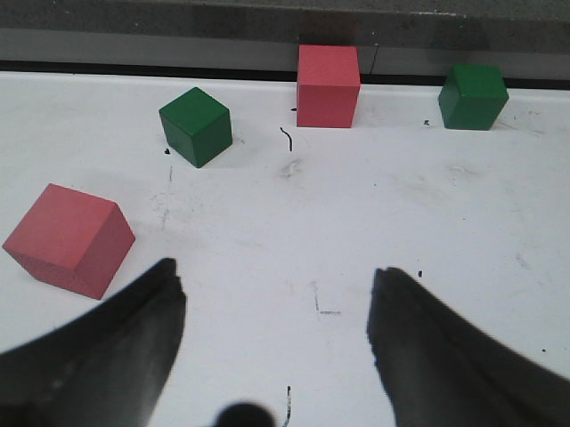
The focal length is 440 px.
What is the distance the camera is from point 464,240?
400 mm

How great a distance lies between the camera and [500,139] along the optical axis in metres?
0.472

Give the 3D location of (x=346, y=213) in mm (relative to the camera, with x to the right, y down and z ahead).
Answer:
(58, 19, 412)

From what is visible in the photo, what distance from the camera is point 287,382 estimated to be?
1.065 feet

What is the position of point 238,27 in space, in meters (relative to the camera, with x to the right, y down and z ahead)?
(-0.049, -0.172, 0.452)

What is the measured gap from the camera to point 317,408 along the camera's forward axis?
316mm

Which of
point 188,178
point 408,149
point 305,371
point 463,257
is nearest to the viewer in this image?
point 305,371

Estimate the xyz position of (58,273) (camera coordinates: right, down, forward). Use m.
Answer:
(-0.169, 0.059, 0.327)

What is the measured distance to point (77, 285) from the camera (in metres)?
0.336

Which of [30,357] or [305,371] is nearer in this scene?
[30,357]

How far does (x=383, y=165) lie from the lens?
1.465ft

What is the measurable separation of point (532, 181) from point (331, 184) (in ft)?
0.663

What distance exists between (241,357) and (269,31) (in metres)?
0.318

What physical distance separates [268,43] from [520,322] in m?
0.361

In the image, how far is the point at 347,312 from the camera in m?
0.357

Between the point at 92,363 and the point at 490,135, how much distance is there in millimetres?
484

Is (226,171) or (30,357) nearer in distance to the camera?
(30,357)

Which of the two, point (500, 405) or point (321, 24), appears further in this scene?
point (321, 24)

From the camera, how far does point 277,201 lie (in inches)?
16.43

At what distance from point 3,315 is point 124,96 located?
252 millimetres

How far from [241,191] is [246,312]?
0.120 meters

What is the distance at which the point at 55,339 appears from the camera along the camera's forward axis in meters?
0.075

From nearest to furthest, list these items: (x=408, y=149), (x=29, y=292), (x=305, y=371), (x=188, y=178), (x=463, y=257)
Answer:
1. (x=305, y=371)
2. (x=29, y=292)
3. (x=463, y=257)
4. (x=188, y=178)
5. (x=408, y=149)
